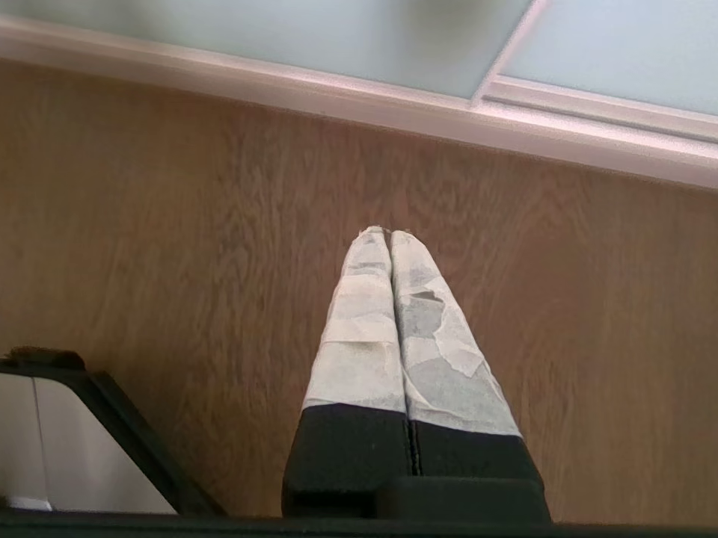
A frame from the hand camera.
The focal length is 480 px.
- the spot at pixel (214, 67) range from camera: 64.4 centimetres
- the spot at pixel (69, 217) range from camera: 66.0 centimetres
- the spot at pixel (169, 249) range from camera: 66.8 centimetres
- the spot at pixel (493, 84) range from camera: 58.2 centimetres
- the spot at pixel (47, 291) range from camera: 64.3 centimetres
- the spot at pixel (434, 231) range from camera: 71.0 centimetres
